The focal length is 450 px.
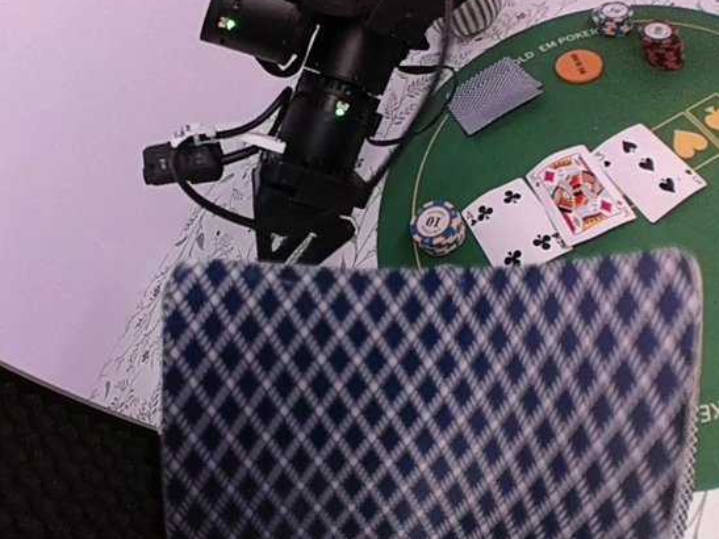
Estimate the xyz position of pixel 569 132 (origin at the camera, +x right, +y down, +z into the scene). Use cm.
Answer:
(18.5, -12.1, 35.3)

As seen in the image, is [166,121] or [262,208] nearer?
[262,208]

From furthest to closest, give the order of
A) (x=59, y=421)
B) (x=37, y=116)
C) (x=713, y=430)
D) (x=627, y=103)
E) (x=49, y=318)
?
(x=49, y=318) > (x=37, y=116) > (x=627, y=103) > (x=59, y=421) > (x=713, y=430)

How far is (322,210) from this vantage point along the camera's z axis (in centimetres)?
27.6

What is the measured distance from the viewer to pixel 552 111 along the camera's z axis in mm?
373

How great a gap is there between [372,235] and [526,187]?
14.6 cm

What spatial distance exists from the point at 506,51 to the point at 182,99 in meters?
0.410

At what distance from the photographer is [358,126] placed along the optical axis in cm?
27.3

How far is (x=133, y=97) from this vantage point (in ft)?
1.596

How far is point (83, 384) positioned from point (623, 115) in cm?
72.3

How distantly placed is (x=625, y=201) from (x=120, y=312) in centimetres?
60.4

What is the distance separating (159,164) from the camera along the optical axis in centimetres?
25.8

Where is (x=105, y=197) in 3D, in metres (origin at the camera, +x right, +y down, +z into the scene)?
(-0.321, -0.092, 0.502)

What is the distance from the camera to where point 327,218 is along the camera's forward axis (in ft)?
0.922

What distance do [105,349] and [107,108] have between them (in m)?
0.326

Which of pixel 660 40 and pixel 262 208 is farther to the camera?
pixel 660 40

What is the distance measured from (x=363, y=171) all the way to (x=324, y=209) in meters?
0.201

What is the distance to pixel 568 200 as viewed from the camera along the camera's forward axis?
0.323m

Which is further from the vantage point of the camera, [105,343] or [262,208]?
[105,343]

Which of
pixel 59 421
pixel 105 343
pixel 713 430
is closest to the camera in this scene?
pixel 713 430

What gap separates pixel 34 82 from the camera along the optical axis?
1.280ft

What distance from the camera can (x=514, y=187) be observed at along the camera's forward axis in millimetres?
357

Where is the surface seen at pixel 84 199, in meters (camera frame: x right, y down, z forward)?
(-0.341, -0.088, 0.481)
